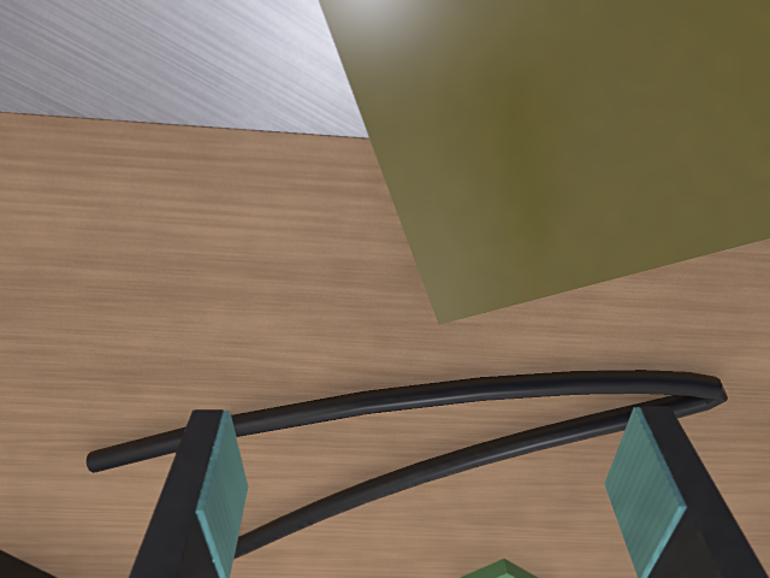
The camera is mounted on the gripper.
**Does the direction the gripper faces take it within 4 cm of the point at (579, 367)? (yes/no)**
No

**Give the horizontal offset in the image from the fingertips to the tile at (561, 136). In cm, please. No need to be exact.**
The side-to-side move that centers the gripper on the tile at (561, 136) is 3 cm to the right.

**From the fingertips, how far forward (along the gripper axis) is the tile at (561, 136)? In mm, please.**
The along-axis distance from the fingertips to the tile at (561, 136) works out to 40 mm.

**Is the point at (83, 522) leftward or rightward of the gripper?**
In this image, the point at (83, 522) sits on the gripper's left.

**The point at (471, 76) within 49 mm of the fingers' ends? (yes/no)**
No

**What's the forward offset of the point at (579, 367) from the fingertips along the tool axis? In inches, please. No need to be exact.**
Moving straight along its axis, the tool tip reaches the level of the point at (579, 367) after 2 in.

